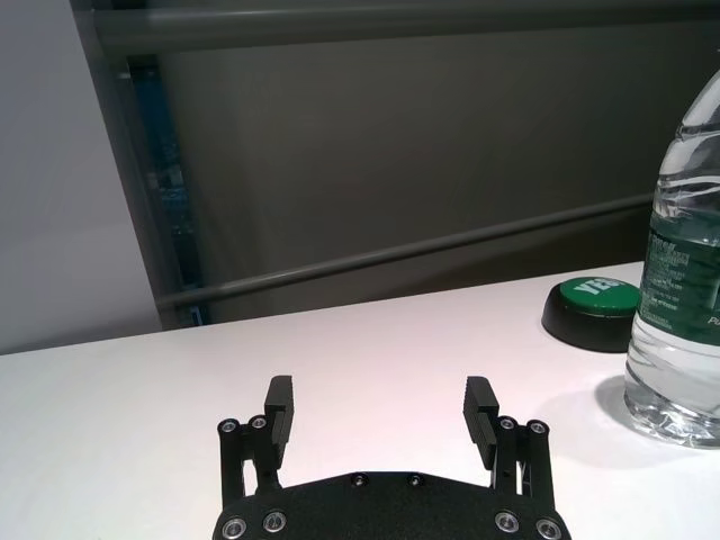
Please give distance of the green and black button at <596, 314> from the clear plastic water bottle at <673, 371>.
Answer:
They're about 112 millimetres apart.
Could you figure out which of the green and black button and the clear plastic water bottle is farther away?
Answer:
The farther one is the green and black button.
